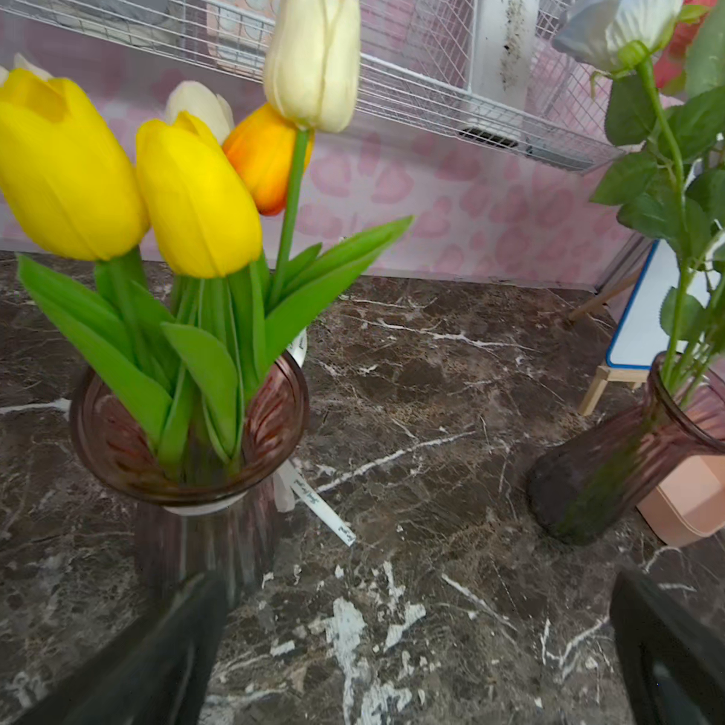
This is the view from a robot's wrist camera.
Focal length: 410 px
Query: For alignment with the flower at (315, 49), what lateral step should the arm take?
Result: To line the gripper up with the flower at (315, 49), it needs to move 3.3cm left.
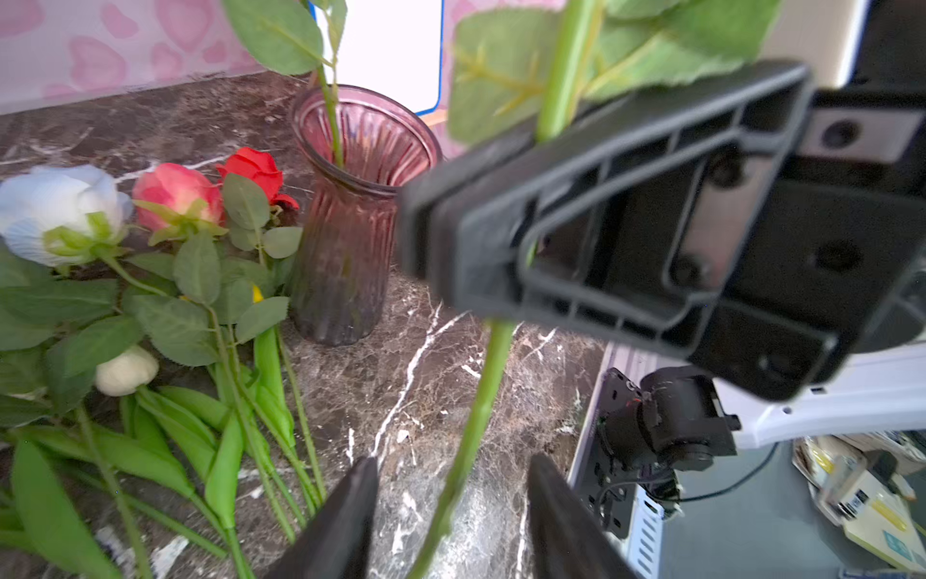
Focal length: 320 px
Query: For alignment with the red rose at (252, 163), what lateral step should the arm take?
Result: To line the gripper up with the red rose at (252, 163), it needs to move 22.0cm left.
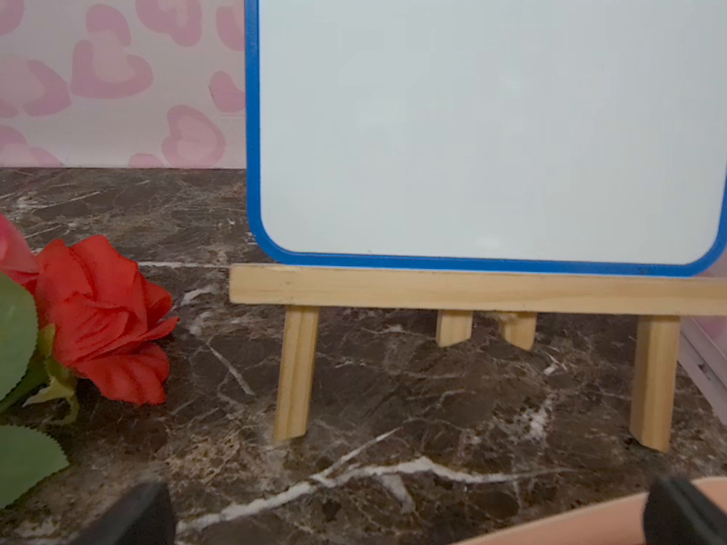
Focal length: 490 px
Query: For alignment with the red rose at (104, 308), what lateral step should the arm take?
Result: To line the gripper up with the red rose at (104, 308), it needs to move 14.4cm left.
